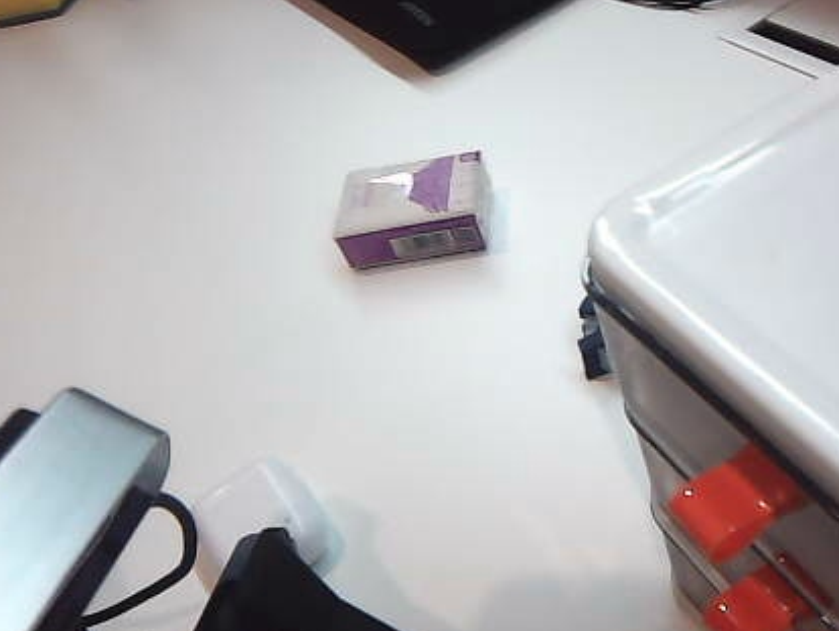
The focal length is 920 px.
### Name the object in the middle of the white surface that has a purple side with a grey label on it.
A small box

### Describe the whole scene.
A small white and purple box sits on a white surface, with a dark flat object beyond it. On the right is a large pale, glossy-topped object with red parts on its side. At the lower left are a silver and black device with a black cable, a small white rounded object and a black shape that may be part of the gripper.

### Where along the depth axis is the purple-and-white box near (414, 216), counting from the camera (mm)?
About 463 mm.

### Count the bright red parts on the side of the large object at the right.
Two

